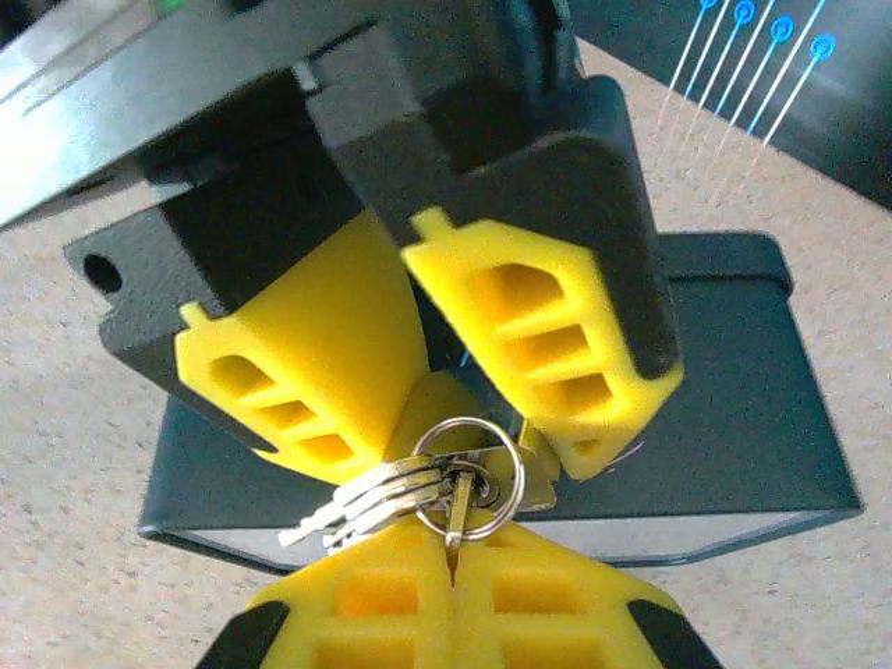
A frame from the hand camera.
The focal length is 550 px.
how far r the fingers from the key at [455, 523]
14 mm.

